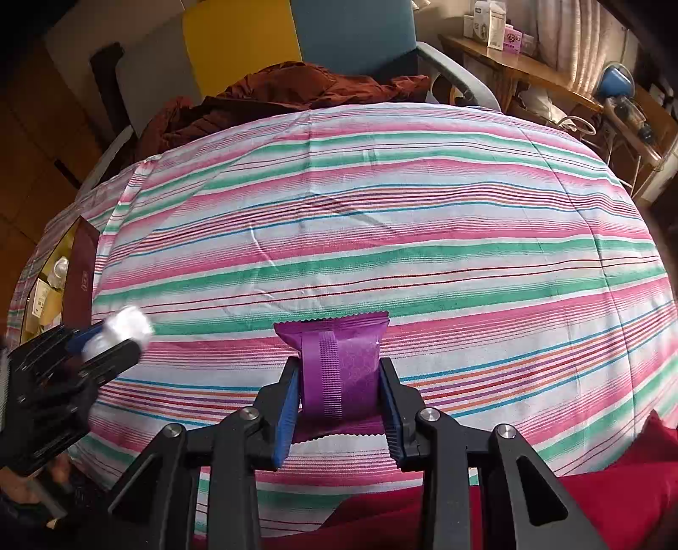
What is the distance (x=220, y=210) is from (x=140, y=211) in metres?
0.17

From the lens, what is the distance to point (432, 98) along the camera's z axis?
0.64m

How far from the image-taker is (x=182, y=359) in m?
0.19

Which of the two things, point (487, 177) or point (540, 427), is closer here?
point (540, 427)

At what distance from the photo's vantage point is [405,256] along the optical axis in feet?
0.67

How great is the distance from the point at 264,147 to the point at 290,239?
166 mm

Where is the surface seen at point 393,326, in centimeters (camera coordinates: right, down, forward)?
(3.9, 2.1, 18.2)

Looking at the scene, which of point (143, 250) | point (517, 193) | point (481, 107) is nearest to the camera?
point (517, 193)

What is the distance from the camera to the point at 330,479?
14.1cm

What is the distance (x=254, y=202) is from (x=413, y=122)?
23.5 centimetres

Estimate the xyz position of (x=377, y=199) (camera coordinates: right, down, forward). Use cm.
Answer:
(3.7, -9.0, 23.1)

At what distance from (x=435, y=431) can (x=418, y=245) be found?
166mm

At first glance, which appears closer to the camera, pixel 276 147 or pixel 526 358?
pixel 526 358

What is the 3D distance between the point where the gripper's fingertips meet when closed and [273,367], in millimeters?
70

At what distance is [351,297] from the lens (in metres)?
0.20

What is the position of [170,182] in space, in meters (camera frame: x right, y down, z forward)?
(-0.246, -0.168, 0.298)

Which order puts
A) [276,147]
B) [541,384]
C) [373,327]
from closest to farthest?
[373,327] < [541,384] < [276,147]

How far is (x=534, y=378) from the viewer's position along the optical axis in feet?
0.48

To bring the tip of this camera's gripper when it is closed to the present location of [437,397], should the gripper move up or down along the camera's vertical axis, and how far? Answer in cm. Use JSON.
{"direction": "down", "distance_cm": 3.1}

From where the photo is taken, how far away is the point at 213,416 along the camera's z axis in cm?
16.6

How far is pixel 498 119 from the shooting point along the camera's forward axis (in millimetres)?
282

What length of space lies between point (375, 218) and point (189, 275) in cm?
18.4

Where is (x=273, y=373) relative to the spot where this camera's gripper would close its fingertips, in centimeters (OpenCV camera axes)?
(-4.7, 1.9, 4.8)

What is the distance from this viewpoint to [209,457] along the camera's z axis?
61 mm

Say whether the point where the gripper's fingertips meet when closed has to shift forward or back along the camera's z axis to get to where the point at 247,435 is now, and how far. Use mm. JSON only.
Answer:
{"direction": "back", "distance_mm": 61}

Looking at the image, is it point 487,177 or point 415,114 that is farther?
point 415,114

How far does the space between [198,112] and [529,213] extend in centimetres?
62.7
